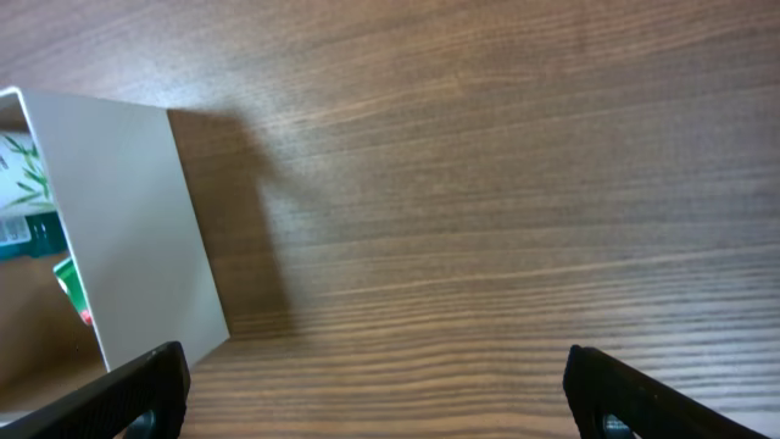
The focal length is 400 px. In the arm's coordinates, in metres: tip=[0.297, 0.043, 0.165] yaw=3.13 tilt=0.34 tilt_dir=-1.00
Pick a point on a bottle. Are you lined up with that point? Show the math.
Bottle: pixel (31, 233)
Going straight down, the gripper lands at: (437, 231)
Gap right in the picture ≈ -0.297 m
Gap up in the picture ≈ -0.007 m
Picture right, in the arm's axes = (cos(yaw), sin(yaw)) = (cos(3.13), sin(3.13)) = (-1.000, 0.012)
Picture up, in the arm's axes = (-sin(yaw), cos(yaw)) = (-0.012, -1.000)
Move = gap right × picture right + gap up × picture up = -0.297 × (-1.000, 0.012) + (-0.007) × (-0.012, -1.000) = (0.297, 0.003) m
Goal = tip + move = (0.297, 0.043) + (0.297, 0.003) = (0.594, 0.046) m
Distance to move = √(0.297² + 0.003²) = 0.297 m
Lined up (within 0.02 m)? 0.297 ≥ 0.02, so no
